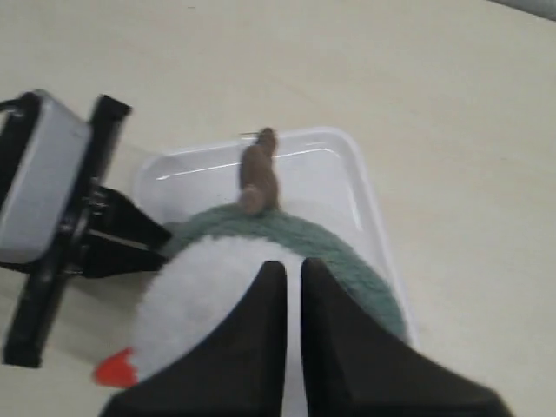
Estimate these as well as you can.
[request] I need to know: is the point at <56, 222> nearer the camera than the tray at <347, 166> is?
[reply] yep
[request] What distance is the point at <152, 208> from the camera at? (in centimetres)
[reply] Estimated at 35.9 cm.
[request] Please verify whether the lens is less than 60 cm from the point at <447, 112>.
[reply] yep
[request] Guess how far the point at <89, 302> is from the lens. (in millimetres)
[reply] I'd estimate 338 mm.
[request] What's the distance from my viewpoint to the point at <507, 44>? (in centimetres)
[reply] 42.8 cm.
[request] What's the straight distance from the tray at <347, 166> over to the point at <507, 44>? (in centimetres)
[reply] Somewhere around 21.2 cm.
